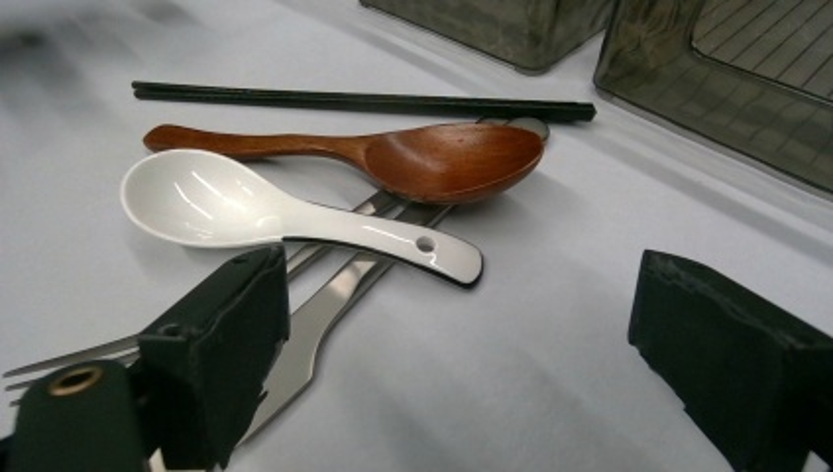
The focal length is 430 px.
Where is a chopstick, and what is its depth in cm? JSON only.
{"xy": [556, 113], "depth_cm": 18.6}
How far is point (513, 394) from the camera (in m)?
0.12
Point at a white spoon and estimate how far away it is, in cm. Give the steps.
Position in the image: (197, 199)
Endpoints: (121, 187), (446, 234)
Apparent size = √((446 - 121)² + (234 - 187)²) = 328 px
Actual size ≈ 12.0 cm
Depth = focal length · actual size / apparent size = 430 · 12.0 / 328 = 15.7 cm
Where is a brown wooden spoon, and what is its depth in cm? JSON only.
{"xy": [446, 164], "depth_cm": 15.2}
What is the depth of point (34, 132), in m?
0.23
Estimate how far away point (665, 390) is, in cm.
11.8
